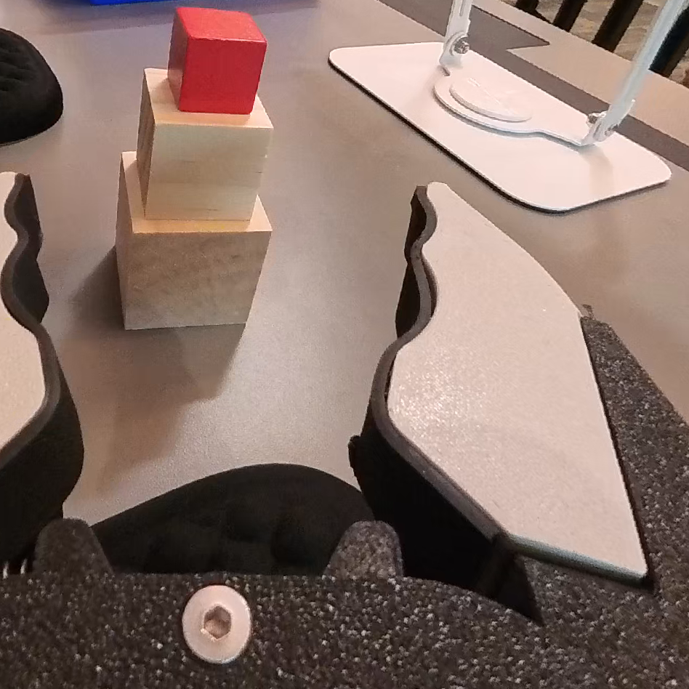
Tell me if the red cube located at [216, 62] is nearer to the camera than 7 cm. No
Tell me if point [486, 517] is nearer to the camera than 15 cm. Yes
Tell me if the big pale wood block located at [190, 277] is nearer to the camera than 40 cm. Yes
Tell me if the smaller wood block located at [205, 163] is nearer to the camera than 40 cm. Yes
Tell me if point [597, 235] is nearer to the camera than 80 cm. Yes
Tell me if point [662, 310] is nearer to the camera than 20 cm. No
